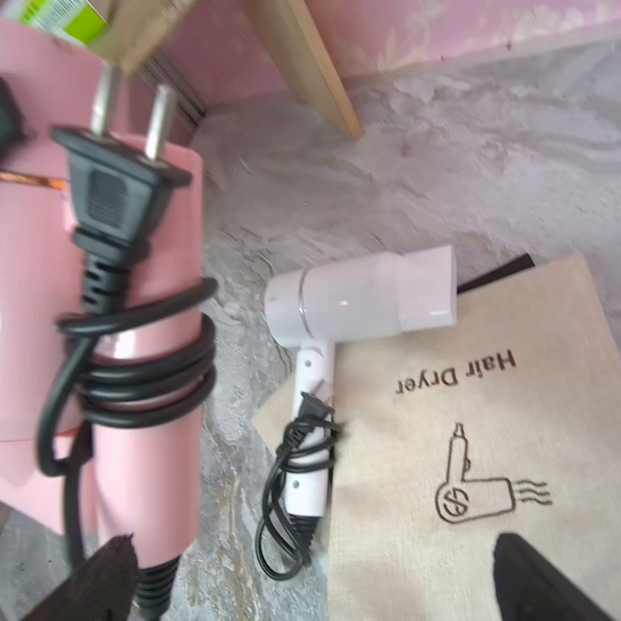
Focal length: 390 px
**Question:** If the beige pouch near column 497, row 436 tows the plug near column 126, row 182 behind it, which way is the pair heading in the image, left or right?
**Answer:** right

**Question:** From the camera's view, is the claim 'the beige pouch near column 497, row 436 is not right of the plug near column 126, row 182' mistaken?
**Answer:** yes

**Question:** Moving your eyes upward from the bottom of the picture, which do you hit first: the beige pouch near column 497, row 436 or the plug near column 126, row 182?
**Answer:** the beige pouch

**Question:** Under the rule 'ignore the beige pouch near column 497, row 436 unless it is the nearer of it and the plug near column 126, row 182 to the lens', is the beige pouch near column 497, row 436 ignored?
**Answer:** yes

